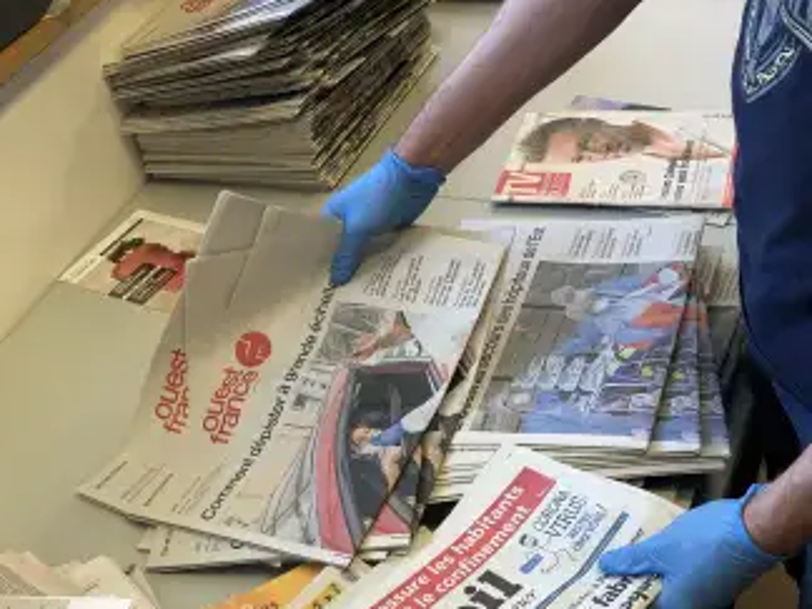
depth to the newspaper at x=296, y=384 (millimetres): 1385
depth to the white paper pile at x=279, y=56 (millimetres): 1535
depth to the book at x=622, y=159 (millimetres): 1524
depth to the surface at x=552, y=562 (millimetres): 1218
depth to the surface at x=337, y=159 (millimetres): 1605
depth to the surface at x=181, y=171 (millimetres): 1663
